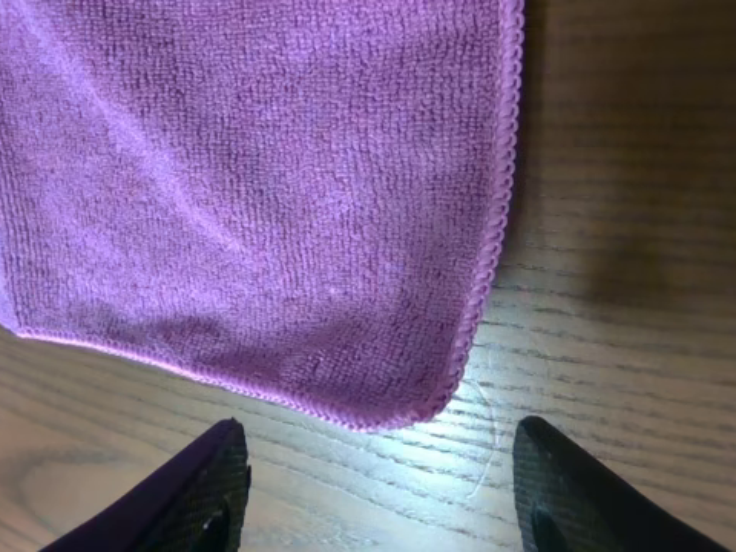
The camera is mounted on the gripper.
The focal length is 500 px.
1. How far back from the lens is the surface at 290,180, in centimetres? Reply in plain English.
The surface at 290,180 lies at roughly 12.6 cm from the camera.
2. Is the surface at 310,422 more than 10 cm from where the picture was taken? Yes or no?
yes
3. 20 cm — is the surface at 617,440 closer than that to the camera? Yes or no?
yes
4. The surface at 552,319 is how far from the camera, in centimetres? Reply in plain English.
The estimated depth of the surface at 552,319 from the camera is 11.5 cm.
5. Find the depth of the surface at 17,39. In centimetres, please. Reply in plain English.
The distance from the camera to the surface at 17,39 is 14.5 cm.
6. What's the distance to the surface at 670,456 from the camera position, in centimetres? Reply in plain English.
The range from the camera to the surface at 670,456 is 11.5 cm.
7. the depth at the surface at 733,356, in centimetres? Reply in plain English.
Relative to the camera, the surface at 733,356 sits at a depth of 10.3 cm.
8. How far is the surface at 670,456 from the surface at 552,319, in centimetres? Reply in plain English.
Straight-line distance, the surface at 670,456 to the surface at 552,319: 4.3 cm.
